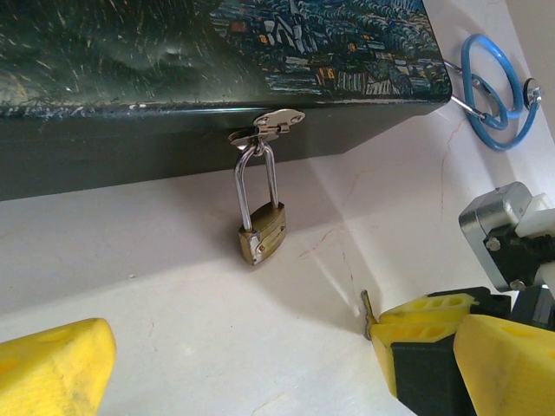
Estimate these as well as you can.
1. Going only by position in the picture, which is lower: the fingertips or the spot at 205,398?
the spot at 205,398
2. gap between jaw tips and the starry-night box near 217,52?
9.2 cm
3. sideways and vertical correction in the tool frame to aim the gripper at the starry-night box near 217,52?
left by 2.2 cm / up by 7.0 cm
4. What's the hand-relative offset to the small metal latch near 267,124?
left by 0.6 cm / up by 4.4 cm / forward by 6.3 cm
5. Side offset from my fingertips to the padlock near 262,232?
left by 1.0 cm
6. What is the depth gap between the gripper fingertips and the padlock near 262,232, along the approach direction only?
8.5 cm
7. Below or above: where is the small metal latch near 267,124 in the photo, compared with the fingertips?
above
